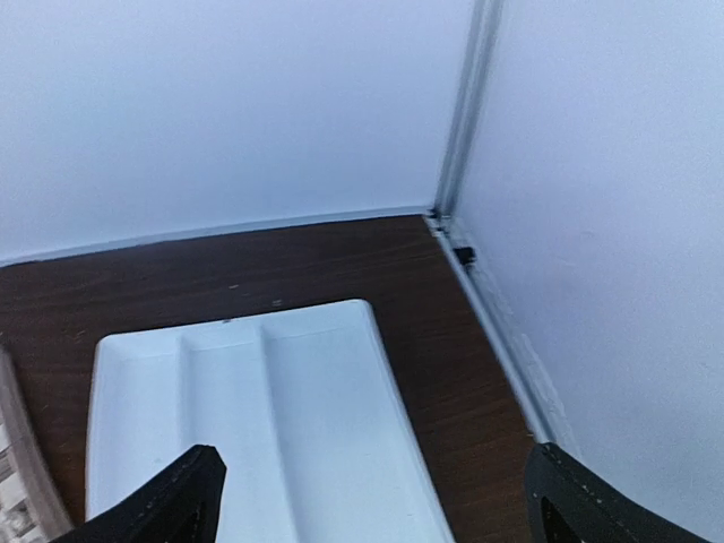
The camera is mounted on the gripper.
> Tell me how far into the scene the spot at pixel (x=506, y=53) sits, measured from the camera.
Approximately 15.3 inches.
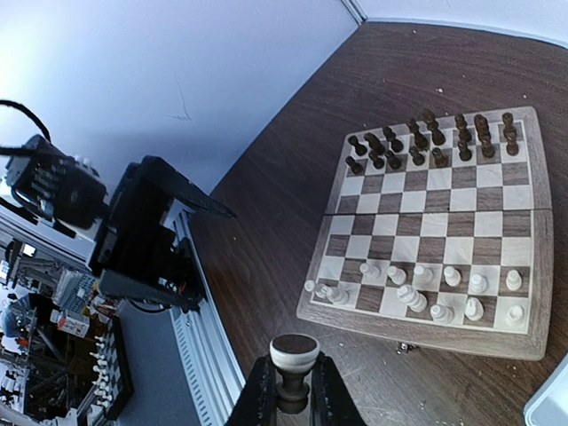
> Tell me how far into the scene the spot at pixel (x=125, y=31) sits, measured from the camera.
Approximately 19.8 inches.
